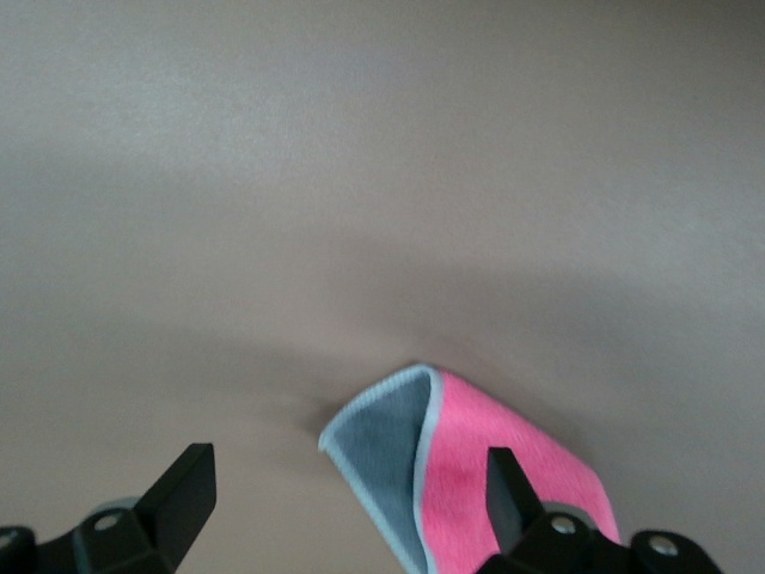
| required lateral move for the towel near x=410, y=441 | Right. |
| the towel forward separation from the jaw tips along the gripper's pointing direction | 2.5 inches. |
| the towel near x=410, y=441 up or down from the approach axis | Down. |
